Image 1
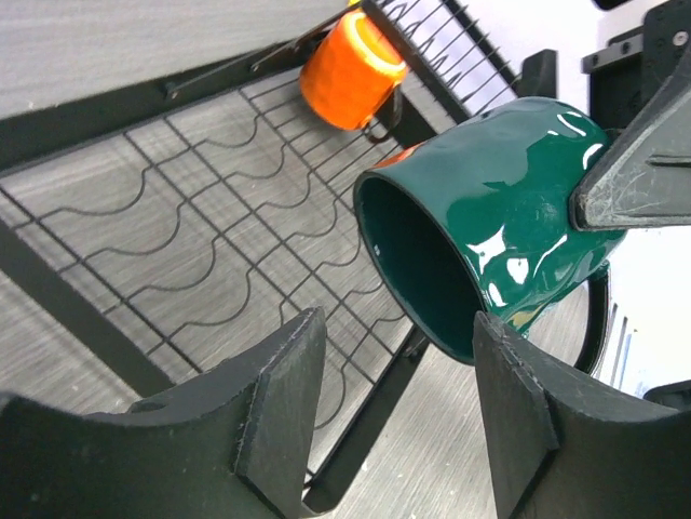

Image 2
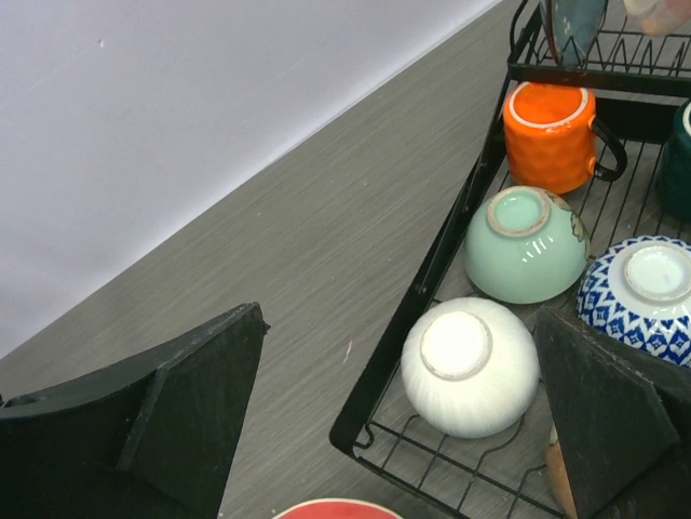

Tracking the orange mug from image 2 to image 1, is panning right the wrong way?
Yes.

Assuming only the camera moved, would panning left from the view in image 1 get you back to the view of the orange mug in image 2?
Yes.

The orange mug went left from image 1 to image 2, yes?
No.

